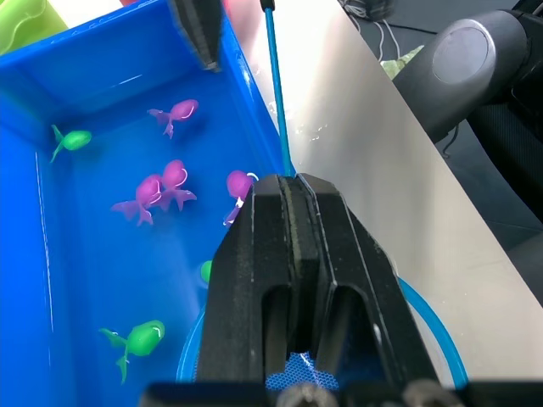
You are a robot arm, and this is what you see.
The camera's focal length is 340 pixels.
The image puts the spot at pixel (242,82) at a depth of 20.9 cm.
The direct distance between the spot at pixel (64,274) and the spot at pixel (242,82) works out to 17.9 cm.
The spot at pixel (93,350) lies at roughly 20.5 cm from the camera.
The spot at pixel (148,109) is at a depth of 27.7 cm.
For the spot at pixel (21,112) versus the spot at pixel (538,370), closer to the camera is the spot at pixel (538,370).
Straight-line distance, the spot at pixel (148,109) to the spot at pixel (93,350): 18.5 cm.
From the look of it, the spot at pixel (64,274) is 23.1 cm from the camera.
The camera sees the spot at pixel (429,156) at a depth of 24.4 cm.
